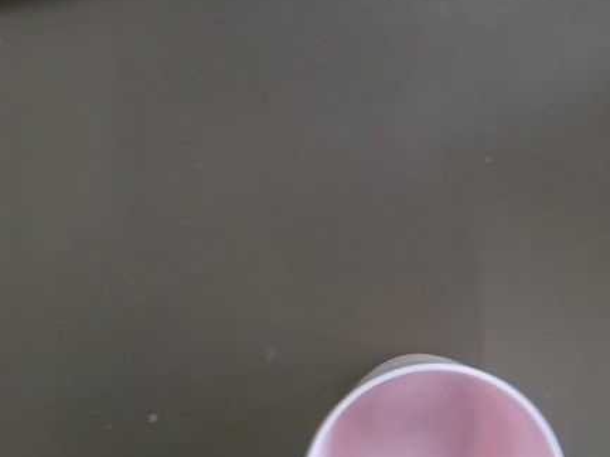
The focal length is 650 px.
* **the spot at (510, 234) depth (m):** 0.262
* **the spot at (456, 186) depth value (m):** 0.265
* **the spot at (146, 37) camera distance (m):** 0.282
* **measured depth of the spot at (421, 113) (m):** 0.268
* **measured depth of the spot at (483, 64) (m):** 0.265
* **the spot at (183, 384) depth value (m):** 0.275
* **camera depth of the spot at (605, 197) (m):** 0.258
